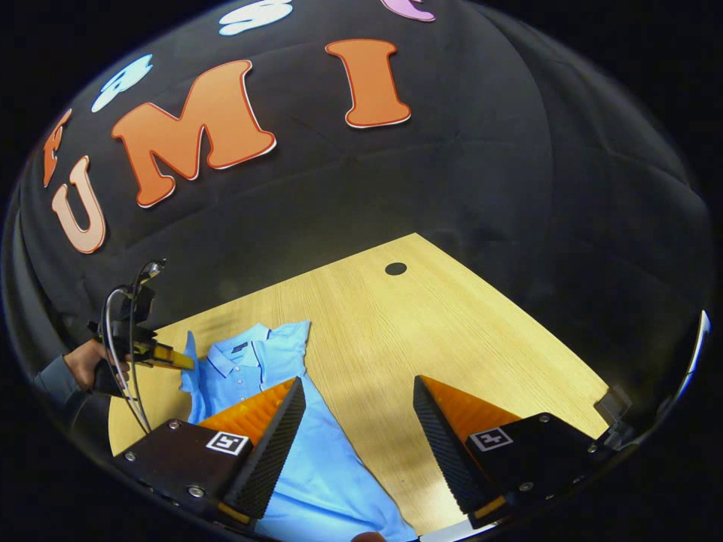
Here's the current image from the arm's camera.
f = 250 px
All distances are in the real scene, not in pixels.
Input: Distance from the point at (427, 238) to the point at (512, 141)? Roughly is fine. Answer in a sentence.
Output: The real-world distance between the point at (512, 141) and the point at (427, 238) is approximately 42 cm.
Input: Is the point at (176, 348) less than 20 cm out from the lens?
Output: no
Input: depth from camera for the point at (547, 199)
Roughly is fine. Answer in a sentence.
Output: Relative to the camera, the point at (547, 199) sits at a depth of 49 cm.
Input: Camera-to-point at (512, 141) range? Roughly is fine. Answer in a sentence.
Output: The point at (512, 141) is at a depth of 46 cm.
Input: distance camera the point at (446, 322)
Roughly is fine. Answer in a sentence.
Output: The scene depth at the point at (446, 322) is 39 cm.
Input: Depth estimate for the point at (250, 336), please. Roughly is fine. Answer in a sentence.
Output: The scene depth at the point at (250, 336) is 45 cm.
